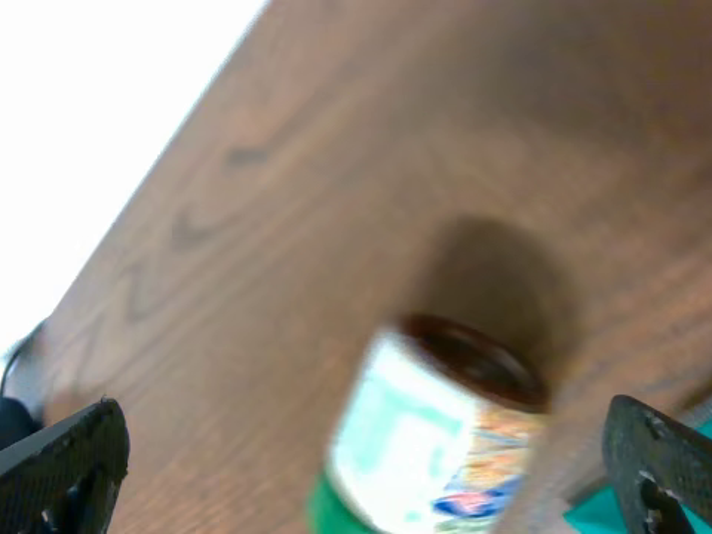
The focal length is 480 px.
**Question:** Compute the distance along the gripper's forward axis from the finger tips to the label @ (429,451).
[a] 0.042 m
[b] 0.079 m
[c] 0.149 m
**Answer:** [a]

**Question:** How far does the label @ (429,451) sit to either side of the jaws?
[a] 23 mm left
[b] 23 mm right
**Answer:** [b]

